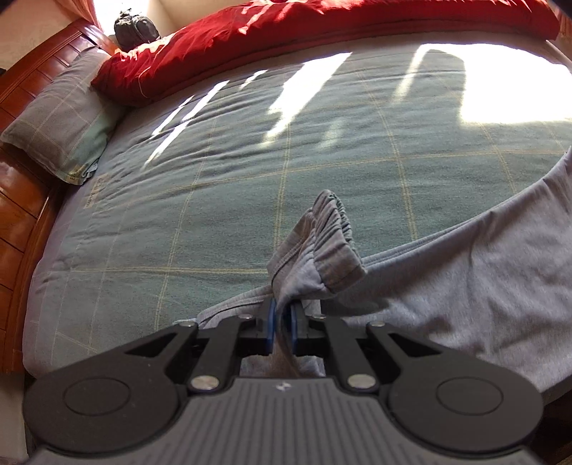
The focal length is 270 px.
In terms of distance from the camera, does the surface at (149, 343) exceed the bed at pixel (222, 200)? no
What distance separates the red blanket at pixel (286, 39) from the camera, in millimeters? about 590 mm
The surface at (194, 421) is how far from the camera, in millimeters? about 45 mm
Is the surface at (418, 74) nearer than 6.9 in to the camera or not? no
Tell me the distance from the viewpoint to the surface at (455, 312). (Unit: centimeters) about 21.1 cm
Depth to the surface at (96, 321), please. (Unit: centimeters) about 35.5 cm
